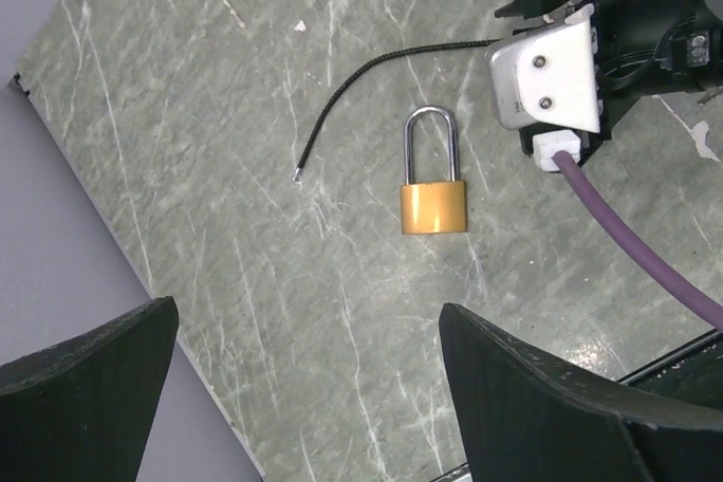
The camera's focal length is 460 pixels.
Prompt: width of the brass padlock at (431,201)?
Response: Around 4.7 cm.

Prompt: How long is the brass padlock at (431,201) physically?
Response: Around 11.4 cm.

